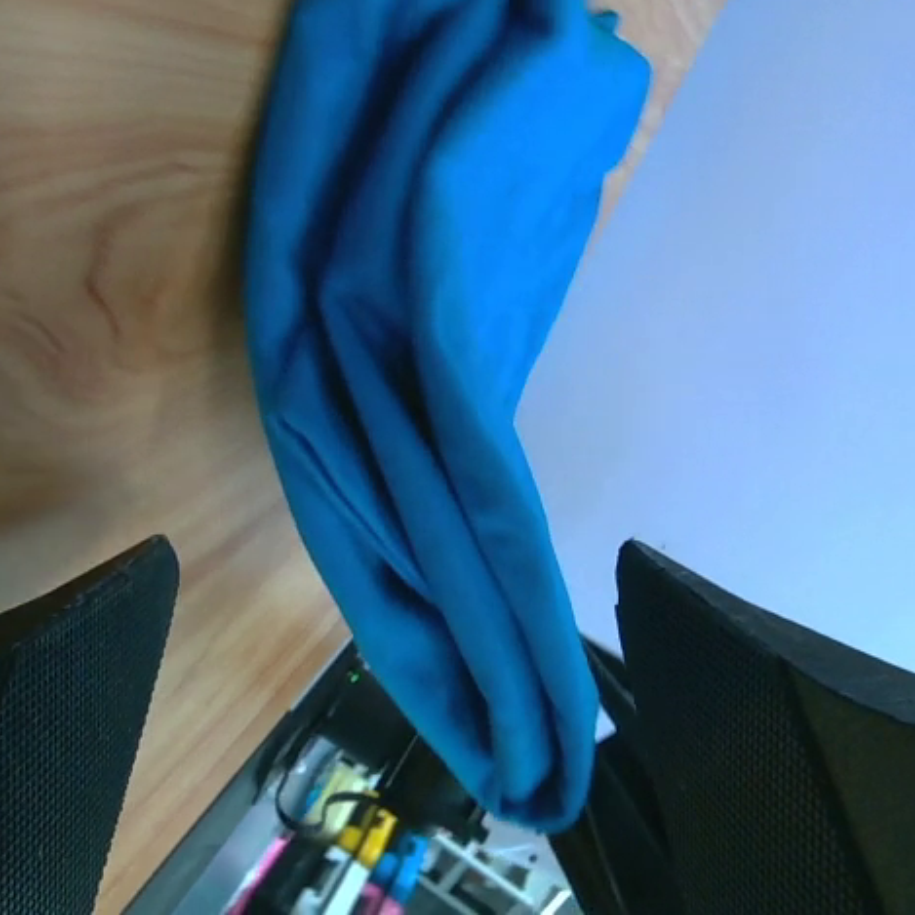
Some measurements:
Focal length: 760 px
Is the separation between the blue cloth at (451, 116) and the tool tip below 200mm?
(a) Yes
(b) No
(a)
